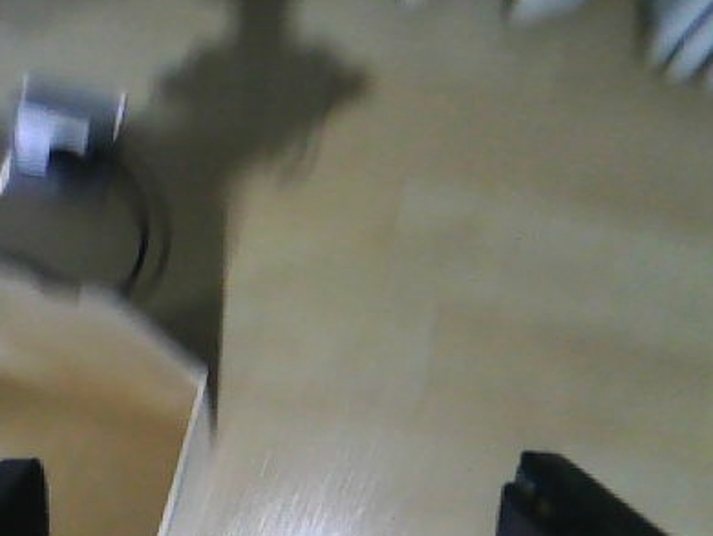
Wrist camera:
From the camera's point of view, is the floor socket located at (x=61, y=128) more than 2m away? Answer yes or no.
No
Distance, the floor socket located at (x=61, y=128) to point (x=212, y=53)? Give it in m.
0.197m
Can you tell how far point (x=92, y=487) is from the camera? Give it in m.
0.979m
